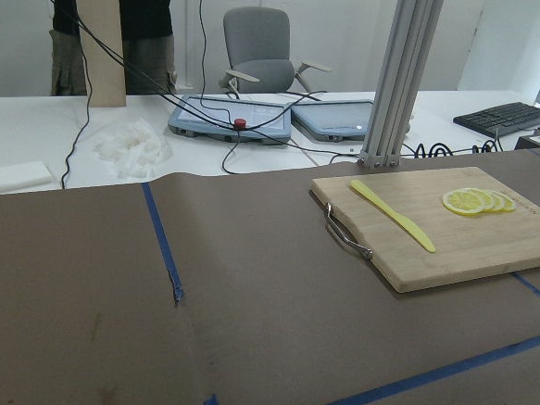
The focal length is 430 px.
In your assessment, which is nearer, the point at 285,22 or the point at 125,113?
the point at 125,113

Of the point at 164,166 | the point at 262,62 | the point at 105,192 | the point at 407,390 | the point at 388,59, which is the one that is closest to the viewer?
the point at 407,390

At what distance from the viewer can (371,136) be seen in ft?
2.320

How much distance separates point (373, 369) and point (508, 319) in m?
0.181

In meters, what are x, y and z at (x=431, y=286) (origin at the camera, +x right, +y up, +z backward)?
(0.183, -0.096, -0.488)

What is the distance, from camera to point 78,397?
1.098 feet

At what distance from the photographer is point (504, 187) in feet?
2.299

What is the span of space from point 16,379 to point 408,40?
0.617 m

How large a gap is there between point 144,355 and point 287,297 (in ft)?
0.506

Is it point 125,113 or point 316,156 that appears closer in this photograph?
point 316,156

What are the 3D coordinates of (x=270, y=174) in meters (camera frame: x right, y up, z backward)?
(0.001, 0.044, -0.687)

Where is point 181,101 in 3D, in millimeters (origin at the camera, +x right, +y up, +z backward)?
(-237, 269, -1150)

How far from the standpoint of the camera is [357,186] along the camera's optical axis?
0.632 m

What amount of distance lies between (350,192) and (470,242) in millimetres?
171

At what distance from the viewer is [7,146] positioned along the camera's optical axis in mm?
889

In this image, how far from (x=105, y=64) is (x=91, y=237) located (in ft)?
2.388

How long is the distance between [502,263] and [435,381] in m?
0.209

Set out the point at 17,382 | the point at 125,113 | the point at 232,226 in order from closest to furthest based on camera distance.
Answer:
the point at 17,382 → the point at 232,226 → the point at 125,113

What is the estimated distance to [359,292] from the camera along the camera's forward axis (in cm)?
47.4

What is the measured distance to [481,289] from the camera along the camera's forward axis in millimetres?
500

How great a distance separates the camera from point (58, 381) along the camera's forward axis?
343 millimetres

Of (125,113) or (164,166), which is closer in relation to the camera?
(164,166)

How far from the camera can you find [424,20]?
612mm
